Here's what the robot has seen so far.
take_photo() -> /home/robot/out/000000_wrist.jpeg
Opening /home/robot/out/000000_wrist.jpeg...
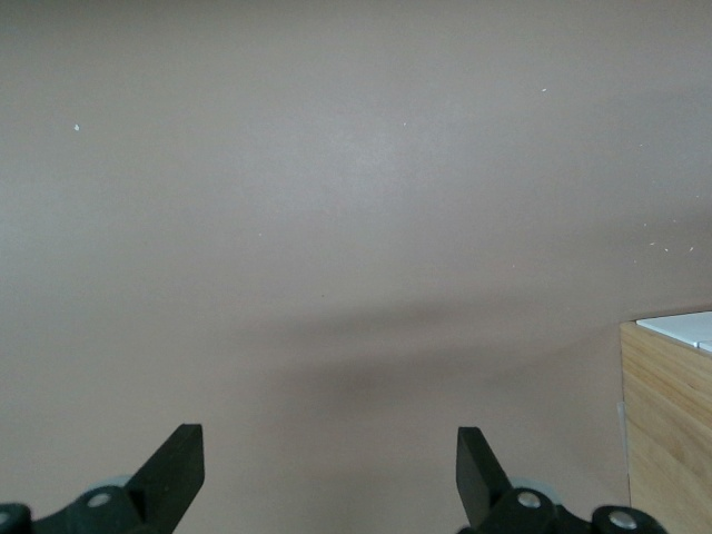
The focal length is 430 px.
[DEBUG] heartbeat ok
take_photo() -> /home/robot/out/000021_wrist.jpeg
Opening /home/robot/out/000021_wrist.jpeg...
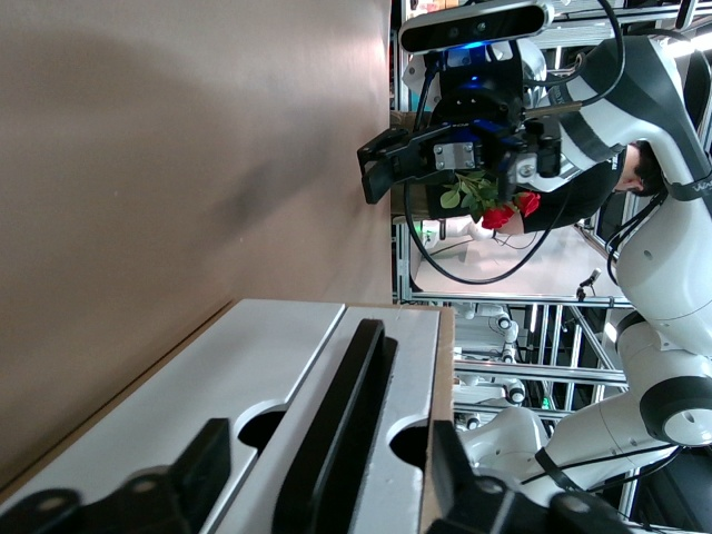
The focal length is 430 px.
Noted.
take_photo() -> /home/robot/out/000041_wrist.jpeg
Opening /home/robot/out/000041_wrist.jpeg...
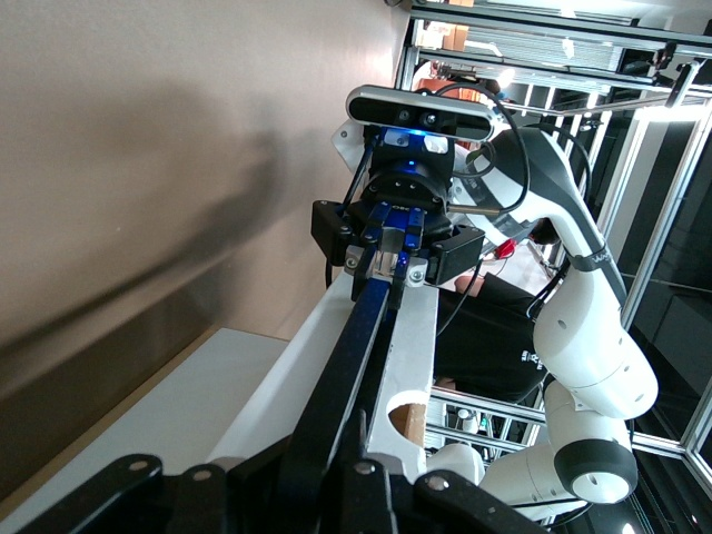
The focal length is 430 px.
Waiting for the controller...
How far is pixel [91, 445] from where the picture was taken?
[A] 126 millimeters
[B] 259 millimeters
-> B
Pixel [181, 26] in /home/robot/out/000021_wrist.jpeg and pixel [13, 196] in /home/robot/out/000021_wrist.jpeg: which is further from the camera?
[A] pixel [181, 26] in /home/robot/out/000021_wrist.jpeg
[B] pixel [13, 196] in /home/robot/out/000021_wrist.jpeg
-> A
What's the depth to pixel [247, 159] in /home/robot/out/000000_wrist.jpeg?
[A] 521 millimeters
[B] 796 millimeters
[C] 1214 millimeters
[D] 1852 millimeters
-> A
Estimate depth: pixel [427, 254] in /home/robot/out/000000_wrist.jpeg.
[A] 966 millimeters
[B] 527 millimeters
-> B
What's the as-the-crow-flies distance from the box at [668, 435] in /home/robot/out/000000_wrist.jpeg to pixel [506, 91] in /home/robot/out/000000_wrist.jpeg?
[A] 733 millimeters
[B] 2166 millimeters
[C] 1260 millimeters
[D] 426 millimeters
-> D
